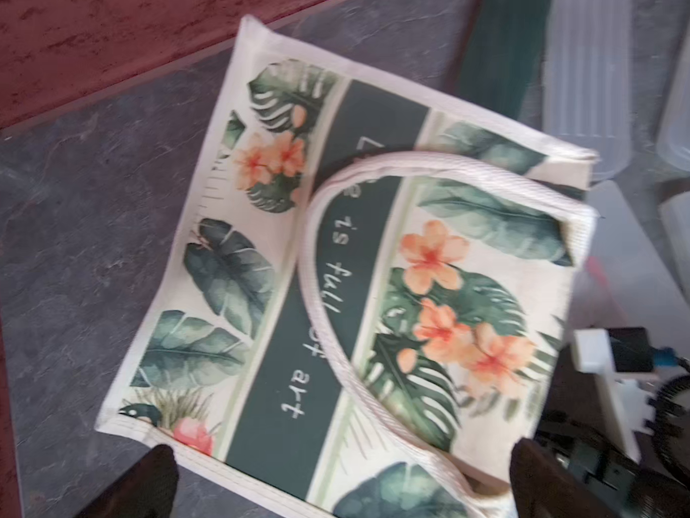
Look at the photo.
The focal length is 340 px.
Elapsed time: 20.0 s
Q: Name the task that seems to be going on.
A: Handling or folding a floral fabric item
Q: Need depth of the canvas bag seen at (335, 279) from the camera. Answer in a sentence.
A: In camera coordinates, the canvas bag seen at (335, 279) has a depth of 22.9 cm.
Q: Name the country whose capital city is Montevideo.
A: Montevideo is the capital of Uruguay.
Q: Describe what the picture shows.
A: A floral fabric item with green leaves, orange flowers and white piping lies partly folded on a grey surface, with translucent plastic pieces and some cabled equipment to the right.
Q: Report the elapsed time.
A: 20.0 s
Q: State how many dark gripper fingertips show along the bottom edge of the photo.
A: Two
